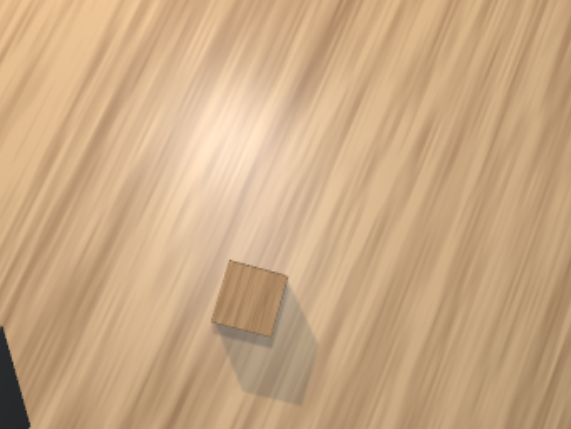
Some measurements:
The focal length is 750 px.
Input: What distance separates the block @ (250,299) from the camera?
Output: 0.376 m.
Input: Where along the depth axis is the surface at (509,131), counting from the camera?
Output: 0.418 m.
Input: Looking at this photo, what's the depth of the surface at (92,61)?
Output: 0.407 m.
Input: Tell me if the surface at (364,235) is beyond 1 m from the camera. True or false?
Output: False.
Input: Find the depth of the surface at (424,357).
Output: 0.409 m.
